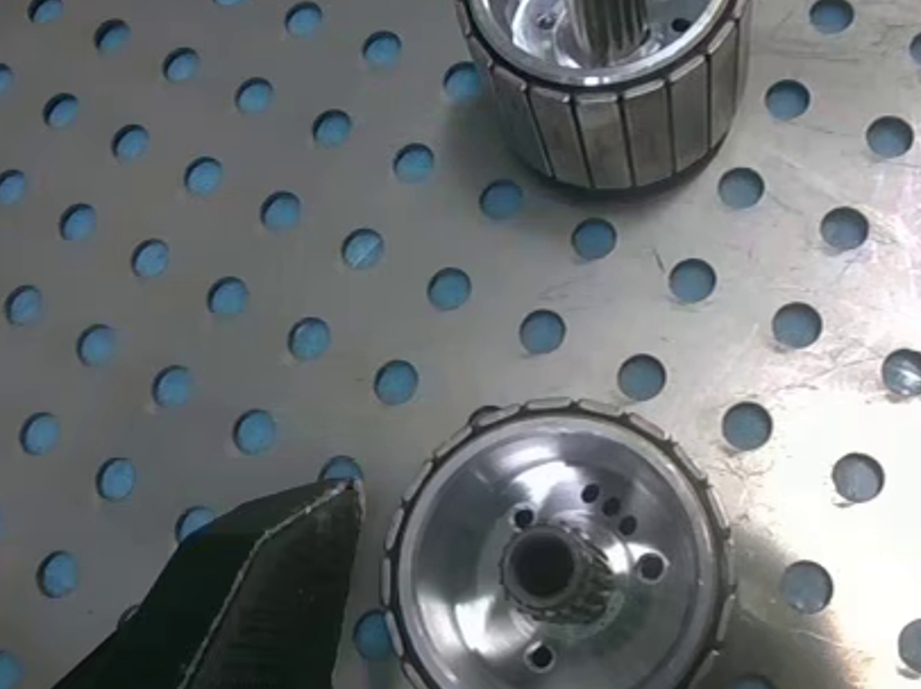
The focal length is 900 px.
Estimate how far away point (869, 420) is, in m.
0.112
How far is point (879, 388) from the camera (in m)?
0.113
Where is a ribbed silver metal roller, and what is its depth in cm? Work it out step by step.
Pixel: (609, 39)
Edges: (466, 35), (747, 35)
Size in pixels = 747 - 466 = 281 px
Physical size ≈ 3.4 cm
Depth = focal length · physical size / size in pixels = 900 · 3.4 / 281 = 10.9 cm
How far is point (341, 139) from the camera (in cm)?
13.5
